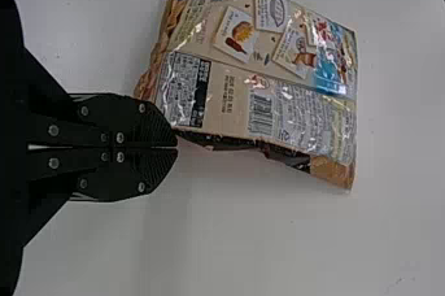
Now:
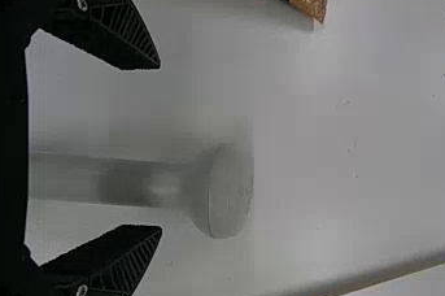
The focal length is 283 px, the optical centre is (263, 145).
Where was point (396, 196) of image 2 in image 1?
out of view
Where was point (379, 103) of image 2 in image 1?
[434, 278]
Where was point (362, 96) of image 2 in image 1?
[412, 272]
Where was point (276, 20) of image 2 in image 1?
[299, 188]
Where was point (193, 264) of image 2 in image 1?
out of view
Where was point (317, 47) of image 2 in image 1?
[349, 214]
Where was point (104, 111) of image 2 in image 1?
out of view
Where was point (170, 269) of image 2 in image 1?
out of view
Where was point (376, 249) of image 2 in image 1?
out of view
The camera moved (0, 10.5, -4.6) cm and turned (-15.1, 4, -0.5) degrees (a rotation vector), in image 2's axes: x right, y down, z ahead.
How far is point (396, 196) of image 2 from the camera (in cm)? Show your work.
In image 1: out of view, so can't triangulate
Depth: about 33.8 cm
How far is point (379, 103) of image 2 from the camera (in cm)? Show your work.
In image 1: (434, 278)
Lens distortion: small
With the camera's turn undone = (434, 278) rotated by (15.1, -4, 0.5) degrees = (395, 193)
Parallax in y = 193 - 103 = 90 px
Pixels from centre = 193 - 145 = 48 px
Depth = (focal length * move down - pixels from centre * move ahead) / parallax = (283 * 10.5 - 48 * (-4.6)) / 90 = (2971.5 - (-220.8)) / 90 = 3192.3 / 90 = 35.5 cm
